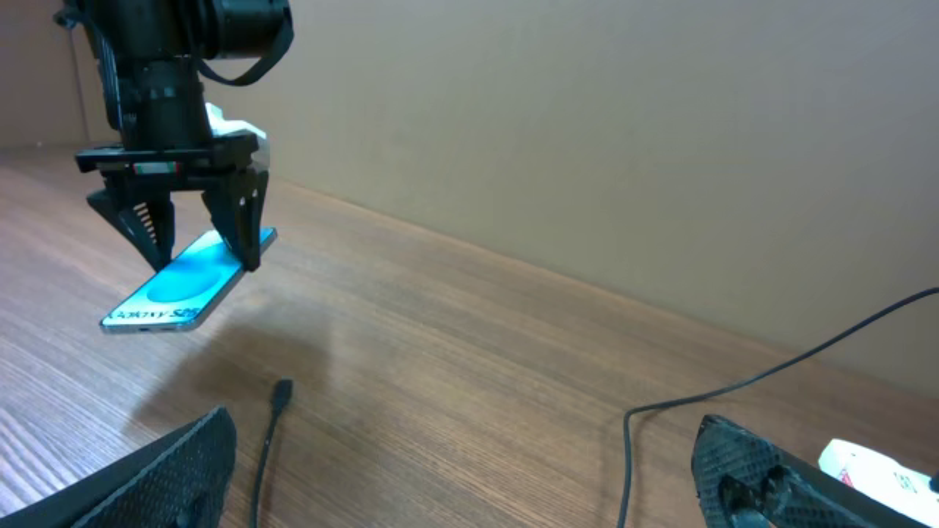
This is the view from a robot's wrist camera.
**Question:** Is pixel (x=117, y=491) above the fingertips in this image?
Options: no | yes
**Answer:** no

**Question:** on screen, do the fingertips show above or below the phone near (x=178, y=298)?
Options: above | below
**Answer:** below

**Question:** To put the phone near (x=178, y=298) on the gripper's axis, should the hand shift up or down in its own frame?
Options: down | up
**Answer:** down

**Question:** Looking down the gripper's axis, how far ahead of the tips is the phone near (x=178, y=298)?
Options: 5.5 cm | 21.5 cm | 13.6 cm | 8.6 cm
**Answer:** 21.5 cm

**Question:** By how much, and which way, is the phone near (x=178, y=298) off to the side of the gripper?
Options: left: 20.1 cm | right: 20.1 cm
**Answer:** left: 20.1 cm

